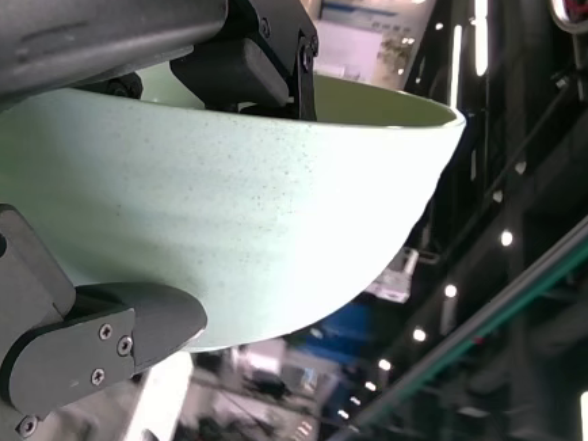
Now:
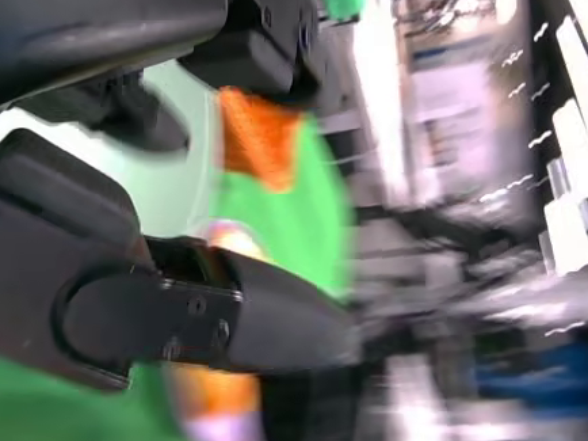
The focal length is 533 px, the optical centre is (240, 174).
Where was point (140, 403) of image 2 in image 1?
out of view
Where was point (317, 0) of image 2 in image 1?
out of view
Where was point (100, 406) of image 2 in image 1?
out of view
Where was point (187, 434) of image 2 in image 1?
out of view
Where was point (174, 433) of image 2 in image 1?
out of view
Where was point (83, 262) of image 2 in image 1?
on the gripper
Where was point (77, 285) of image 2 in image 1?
on the gripper
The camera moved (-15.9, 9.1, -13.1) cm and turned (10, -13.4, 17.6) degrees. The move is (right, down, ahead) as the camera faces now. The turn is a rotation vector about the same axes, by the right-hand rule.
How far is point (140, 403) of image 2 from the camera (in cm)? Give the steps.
Match in image 1: out of view, so can't triangulate
Estimated depth ≈ 37.2 cm
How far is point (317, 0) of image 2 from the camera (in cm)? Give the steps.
Match in image 1: out of view, so can't triangulate
Estimated depth ≈ 104.1 cm
